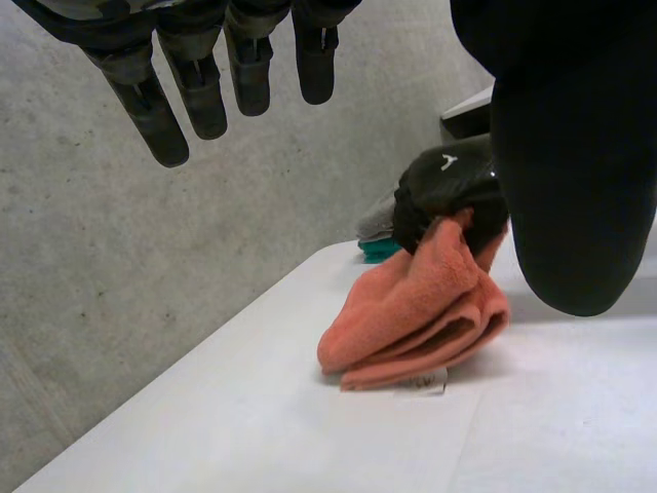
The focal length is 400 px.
Estimate the camera's range to point 440,87. approximately 1763 mm
i need the depth for the towel at 412,317 approximately 371 mm
I need to know if point 429,356 is closer than 560 mm to the camera. Answer yes or no. yes
distance the towel at 412,317 and point 205,171 approximately 583 mm
What is the distance between the camera and point 198,333? approximately 747 mm
